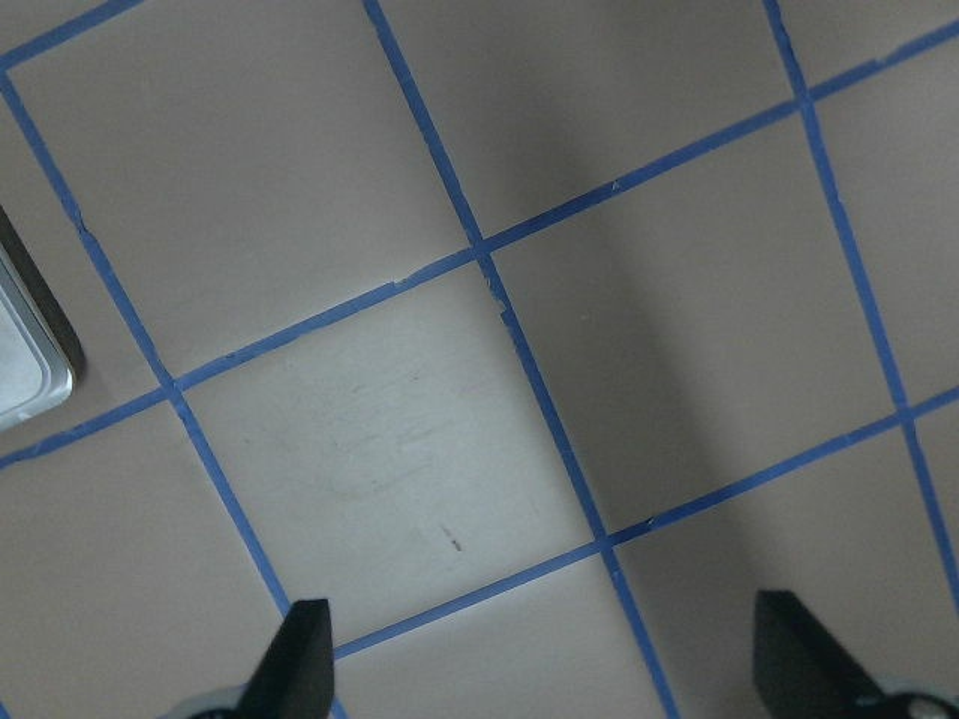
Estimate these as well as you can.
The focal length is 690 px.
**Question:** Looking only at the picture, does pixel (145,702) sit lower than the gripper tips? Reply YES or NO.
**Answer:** YES.

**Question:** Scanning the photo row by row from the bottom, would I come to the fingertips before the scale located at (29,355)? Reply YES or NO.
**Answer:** YES.

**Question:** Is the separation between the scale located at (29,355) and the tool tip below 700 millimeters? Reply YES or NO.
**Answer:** YES.

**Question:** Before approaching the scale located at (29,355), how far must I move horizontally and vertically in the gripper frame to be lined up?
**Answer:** 311 millimeters left, then 28 millimeters up.

